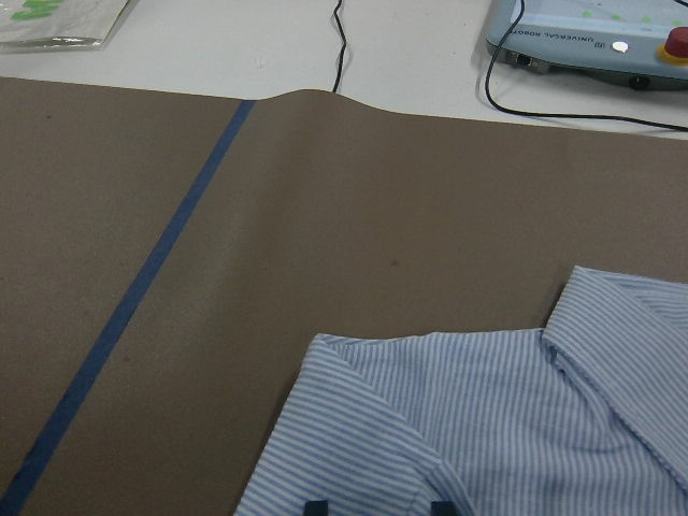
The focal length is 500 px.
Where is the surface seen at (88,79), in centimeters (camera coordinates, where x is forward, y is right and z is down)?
(56.0, -28.7, -20.5)

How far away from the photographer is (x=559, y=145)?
0.939ft

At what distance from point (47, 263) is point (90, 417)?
0.319 feet

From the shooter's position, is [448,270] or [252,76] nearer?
[448,270]

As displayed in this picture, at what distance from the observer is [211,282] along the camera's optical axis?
244 mm

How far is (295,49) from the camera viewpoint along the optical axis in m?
0.567

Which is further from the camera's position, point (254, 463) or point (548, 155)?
point (548, 155)

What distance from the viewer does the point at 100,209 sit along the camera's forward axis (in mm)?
283

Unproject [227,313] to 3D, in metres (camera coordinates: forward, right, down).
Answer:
(0.232, -0.054, 0.024)

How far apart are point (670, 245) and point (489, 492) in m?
0.151

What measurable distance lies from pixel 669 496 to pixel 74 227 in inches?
11.74

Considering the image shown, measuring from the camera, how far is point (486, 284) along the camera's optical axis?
23.3 centimetres

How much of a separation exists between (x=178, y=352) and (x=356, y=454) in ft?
0.306

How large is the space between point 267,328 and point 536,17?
45.9 cm

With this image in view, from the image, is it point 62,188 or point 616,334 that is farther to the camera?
point 62,188

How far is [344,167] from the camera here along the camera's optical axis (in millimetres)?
288

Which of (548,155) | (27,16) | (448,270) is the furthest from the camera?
(27,16)

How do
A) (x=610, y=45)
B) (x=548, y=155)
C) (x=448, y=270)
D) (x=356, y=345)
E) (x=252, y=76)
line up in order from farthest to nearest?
(x=252, y=76), (x=610, y=45), (x=548, y=155), (x=448, y=270), (x=356, y=345)

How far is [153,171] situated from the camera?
0.299m

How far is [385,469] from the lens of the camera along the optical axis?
17.6 cm

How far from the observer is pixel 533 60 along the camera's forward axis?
49.2cm

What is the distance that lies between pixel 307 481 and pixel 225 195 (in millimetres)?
165

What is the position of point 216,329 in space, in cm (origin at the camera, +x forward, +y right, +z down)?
(22.8, -5.8, 3.1)
